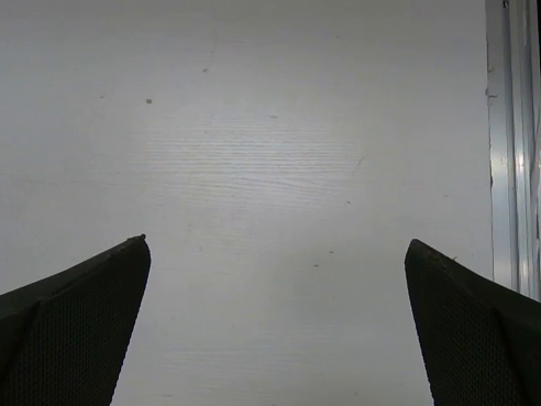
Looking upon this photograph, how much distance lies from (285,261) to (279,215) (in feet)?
0.166

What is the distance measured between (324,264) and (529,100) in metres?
0.320

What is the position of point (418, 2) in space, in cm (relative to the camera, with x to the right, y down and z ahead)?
(17.3, -23.3, 48.9)

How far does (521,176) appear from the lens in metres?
0.485

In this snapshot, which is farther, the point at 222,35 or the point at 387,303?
the point at 222,35

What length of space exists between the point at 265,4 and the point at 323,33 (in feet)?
0.253

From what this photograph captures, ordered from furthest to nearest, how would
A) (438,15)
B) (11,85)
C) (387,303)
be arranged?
1. (11,85)
2. (438,15)
3. (387,303)

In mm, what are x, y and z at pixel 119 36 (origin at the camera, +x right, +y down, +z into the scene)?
(-178, -196, 513)

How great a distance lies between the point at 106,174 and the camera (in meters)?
0.496

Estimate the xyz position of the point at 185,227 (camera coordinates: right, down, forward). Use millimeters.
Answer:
(-93, 27, 482)

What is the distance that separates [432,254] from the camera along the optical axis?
12.4 cm

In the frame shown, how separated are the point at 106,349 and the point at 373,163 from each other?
1.301 feet

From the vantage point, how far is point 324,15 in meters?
0.496

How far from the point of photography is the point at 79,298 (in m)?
0.105

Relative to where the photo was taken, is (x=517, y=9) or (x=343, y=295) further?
(x=517, y=9)

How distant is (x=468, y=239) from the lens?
1.493ft

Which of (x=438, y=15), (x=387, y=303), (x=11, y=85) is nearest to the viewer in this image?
(x=387, y=303)

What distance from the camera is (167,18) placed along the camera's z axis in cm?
51.1

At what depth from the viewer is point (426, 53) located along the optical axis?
18.98 inches

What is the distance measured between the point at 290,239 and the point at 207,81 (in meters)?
0.204

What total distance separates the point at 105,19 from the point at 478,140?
0.456 m

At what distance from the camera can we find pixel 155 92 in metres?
0.502

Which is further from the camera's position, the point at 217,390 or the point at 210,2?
the point at 210,2
